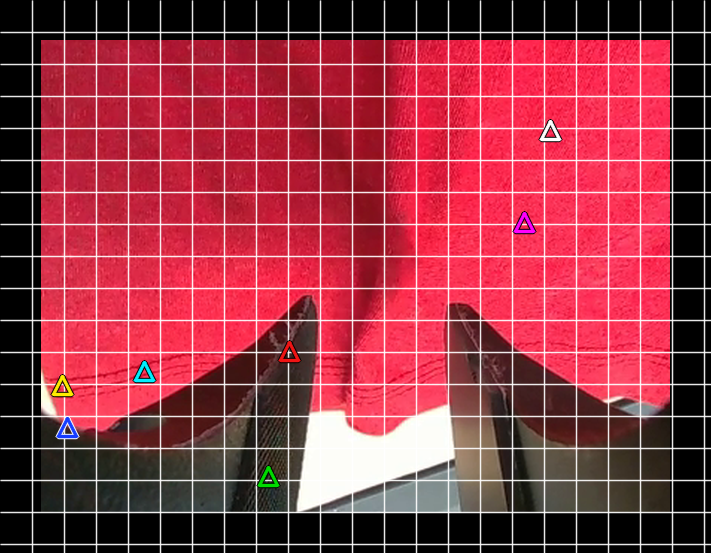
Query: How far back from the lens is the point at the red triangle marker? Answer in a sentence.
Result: Looking through the camera, the point at the red triangle marker is about 109 mm away.
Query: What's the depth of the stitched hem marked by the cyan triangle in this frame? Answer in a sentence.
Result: Seen from the camera, the stitched hem marked by the cyan triangle lies at a depth of 191 mm.
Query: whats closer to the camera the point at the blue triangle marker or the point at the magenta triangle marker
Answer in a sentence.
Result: Looking at the point at the blue triangle marker and the point at the magenta triangle marker, the camera sits closer to the point at the blue triangle marker.
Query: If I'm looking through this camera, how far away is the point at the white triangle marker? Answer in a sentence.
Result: The z-distance from the camera to the point at the white triangle marker is 145 mm.
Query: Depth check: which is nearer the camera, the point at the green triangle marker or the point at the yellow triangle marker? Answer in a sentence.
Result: Checking the point at the green triangle marker against the point at the yellow triangle marker, the one with less depth is the point at the green triangle marker.
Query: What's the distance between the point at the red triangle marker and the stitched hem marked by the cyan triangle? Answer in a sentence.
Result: A straight line from the point at the red triangle marker to the stitched hem marked by the cyan triangle would be 100 mm long.
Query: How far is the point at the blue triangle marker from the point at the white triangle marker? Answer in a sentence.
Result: A string stretched from the point at the blue triangle marker to the point at the white triangle marker would measure 134 mm.
